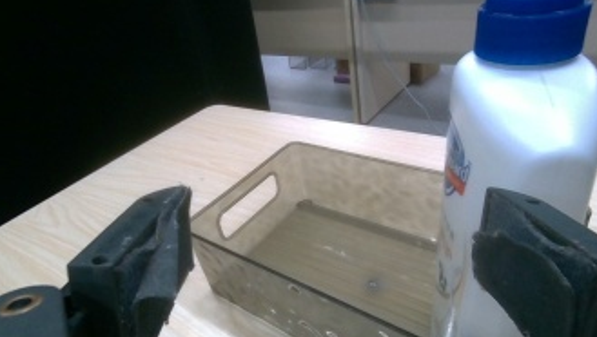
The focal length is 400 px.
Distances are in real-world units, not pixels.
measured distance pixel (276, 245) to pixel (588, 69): 0.30 m
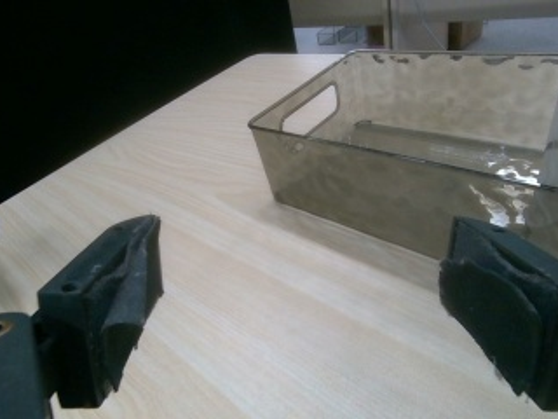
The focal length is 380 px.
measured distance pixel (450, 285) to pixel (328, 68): 0.30 m
